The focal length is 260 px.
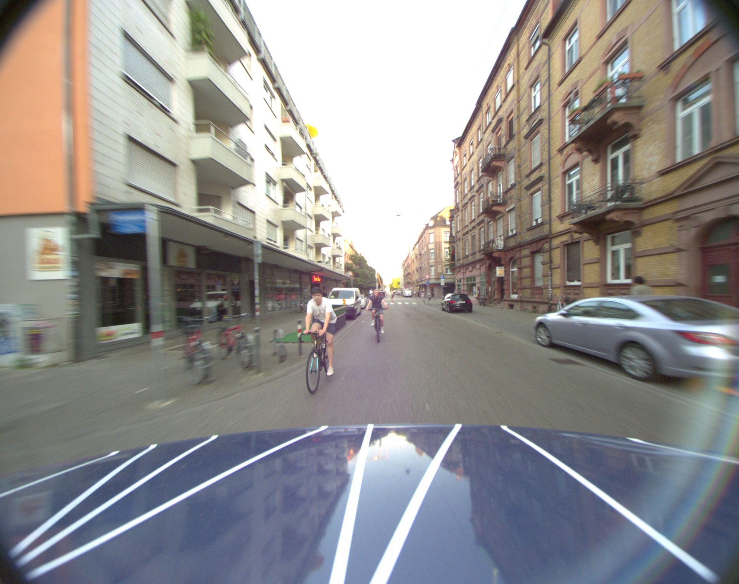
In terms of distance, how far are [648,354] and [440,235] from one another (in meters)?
54.2

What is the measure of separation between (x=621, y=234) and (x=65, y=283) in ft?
57.2

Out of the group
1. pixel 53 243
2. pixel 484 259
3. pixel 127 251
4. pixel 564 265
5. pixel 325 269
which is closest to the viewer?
pixel 53 243

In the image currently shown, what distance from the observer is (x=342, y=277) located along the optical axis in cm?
3393

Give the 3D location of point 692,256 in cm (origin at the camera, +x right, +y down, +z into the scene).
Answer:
(963, -115, 777)

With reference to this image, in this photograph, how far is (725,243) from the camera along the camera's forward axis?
7697 millimetres

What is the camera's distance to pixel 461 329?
460 inches

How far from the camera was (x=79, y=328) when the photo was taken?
242 inches

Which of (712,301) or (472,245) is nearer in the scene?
(712,301)

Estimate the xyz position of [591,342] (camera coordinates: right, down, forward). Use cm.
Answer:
(463, 100, 545)

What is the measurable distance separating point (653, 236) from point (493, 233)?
13504 millimetres

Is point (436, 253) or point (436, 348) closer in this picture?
point (436, 348)

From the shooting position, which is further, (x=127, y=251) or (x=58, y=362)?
(x=127, y=251)

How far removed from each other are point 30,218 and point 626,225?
17.2m

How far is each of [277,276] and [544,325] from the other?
15.1m

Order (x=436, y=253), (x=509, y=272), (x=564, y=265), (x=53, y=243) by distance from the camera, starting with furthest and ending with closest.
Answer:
(x=436, y=253) > (x=509, y=272) > (x=564, y=265) > (x=53, y=243)

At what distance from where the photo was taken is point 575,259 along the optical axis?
12.8 m

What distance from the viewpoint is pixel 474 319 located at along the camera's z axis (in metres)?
15.6

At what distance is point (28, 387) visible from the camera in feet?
16.3

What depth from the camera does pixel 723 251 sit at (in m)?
7.22

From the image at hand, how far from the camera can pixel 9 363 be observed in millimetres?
5782

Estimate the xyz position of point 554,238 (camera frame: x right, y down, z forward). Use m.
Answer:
(9.82, -3.00, 13.88)

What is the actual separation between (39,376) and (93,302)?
180 cm
